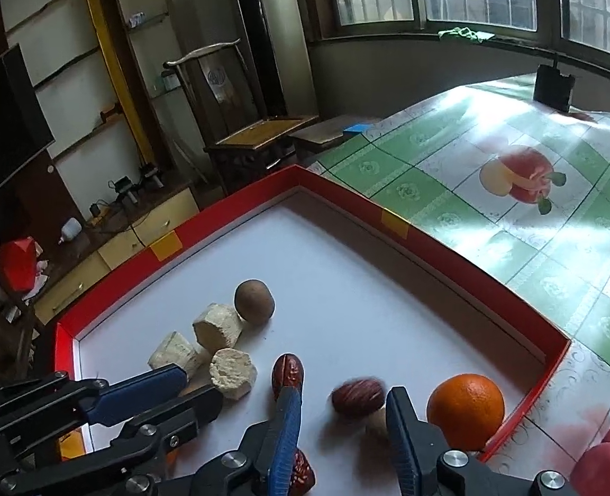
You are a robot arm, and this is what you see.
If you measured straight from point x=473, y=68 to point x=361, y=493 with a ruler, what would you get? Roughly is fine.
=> My estimate is 150 centimeters.
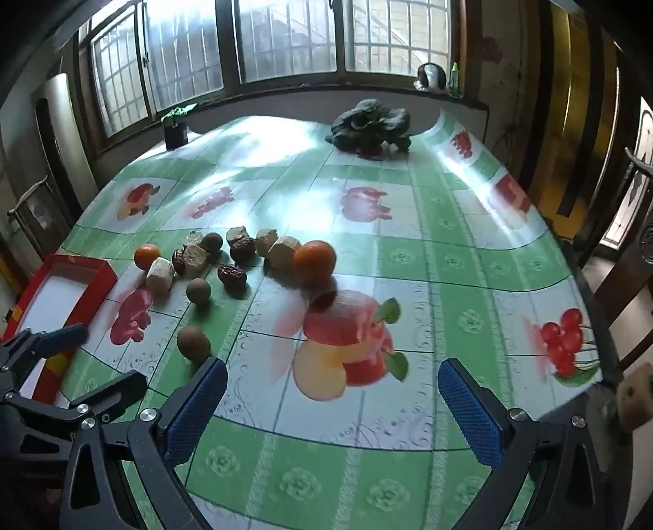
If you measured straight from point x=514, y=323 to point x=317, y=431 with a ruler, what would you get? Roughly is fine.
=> My estimate is 18 centimeters.
